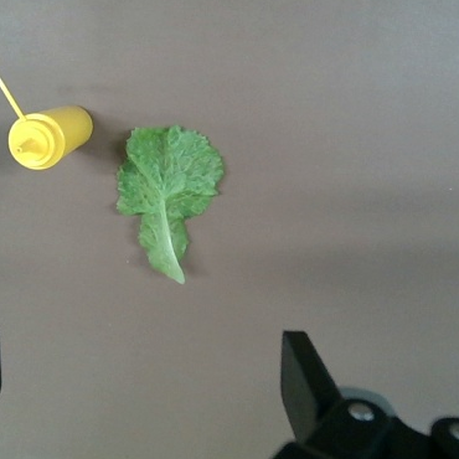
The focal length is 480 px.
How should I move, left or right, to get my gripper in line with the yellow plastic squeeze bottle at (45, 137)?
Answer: left
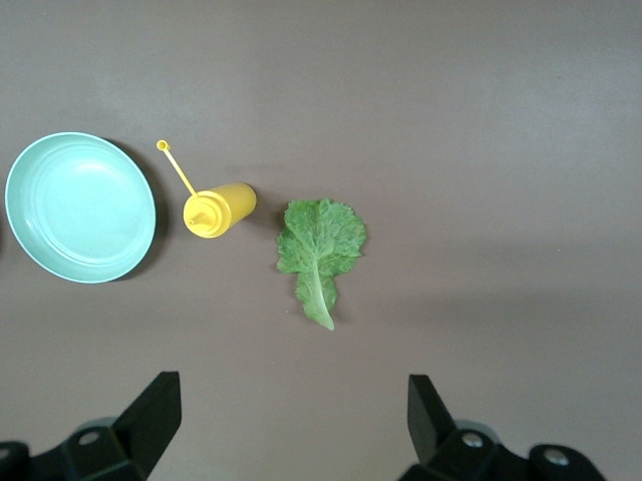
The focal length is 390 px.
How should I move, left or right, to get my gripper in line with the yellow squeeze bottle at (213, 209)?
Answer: left
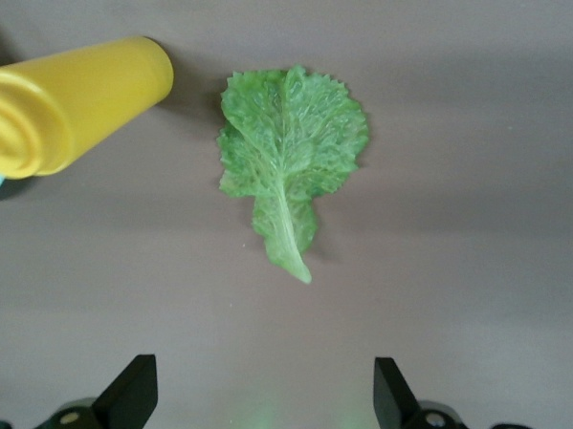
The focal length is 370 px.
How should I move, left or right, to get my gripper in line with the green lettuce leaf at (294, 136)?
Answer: right
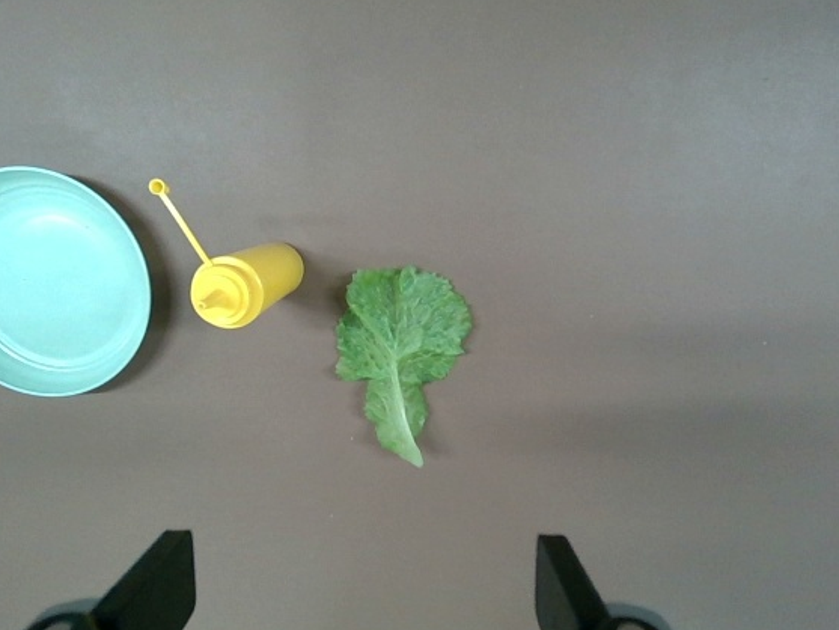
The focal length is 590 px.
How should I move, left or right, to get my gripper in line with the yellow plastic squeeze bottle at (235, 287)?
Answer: left
